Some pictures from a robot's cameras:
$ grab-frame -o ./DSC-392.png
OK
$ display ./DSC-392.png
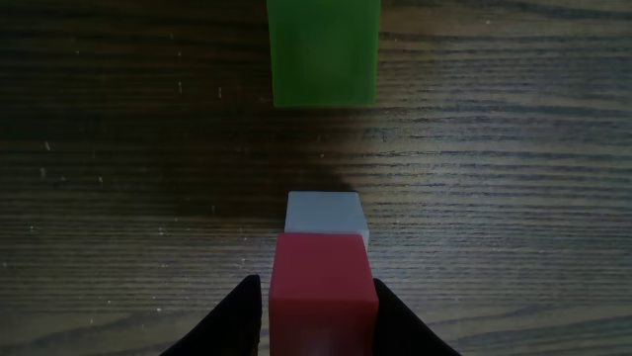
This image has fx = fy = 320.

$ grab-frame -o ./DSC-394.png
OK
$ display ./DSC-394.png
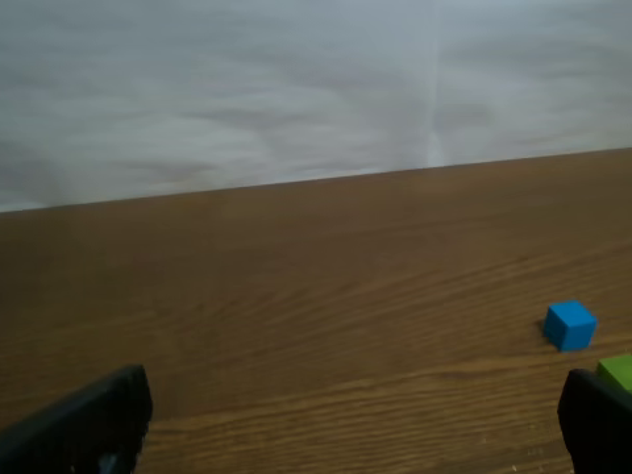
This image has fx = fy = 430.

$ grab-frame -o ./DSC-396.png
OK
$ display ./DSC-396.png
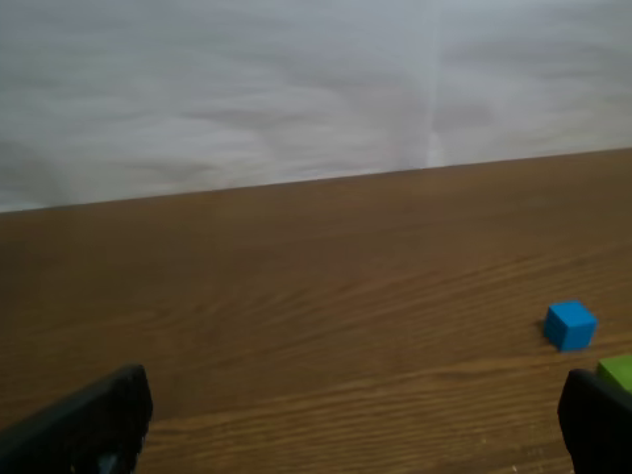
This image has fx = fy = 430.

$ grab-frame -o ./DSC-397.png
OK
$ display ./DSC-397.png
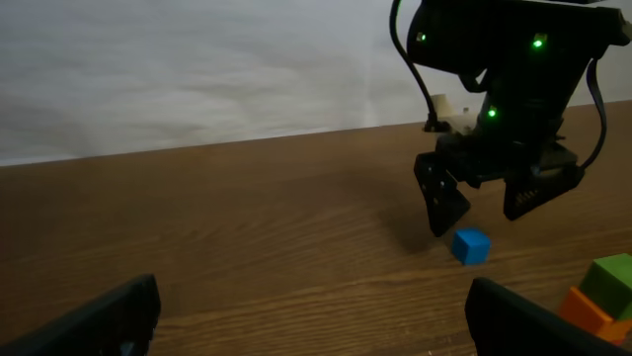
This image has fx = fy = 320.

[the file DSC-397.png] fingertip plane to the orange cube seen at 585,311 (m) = 0.100
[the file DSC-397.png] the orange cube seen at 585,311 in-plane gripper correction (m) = 0.189 to the right, then 0.109 down
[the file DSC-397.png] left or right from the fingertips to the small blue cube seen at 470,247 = right
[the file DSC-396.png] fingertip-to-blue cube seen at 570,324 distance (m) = 0.285
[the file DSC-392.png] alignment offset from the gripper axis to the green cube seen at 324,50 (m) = 0.003 to the right, then 0.069 up
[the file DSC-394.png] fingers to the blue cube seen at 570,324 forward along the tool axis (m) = 0.200
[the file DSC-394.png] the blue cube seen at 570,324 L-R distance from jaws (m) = 0.156 to the right
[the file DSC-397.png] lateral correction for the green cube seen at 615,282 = right
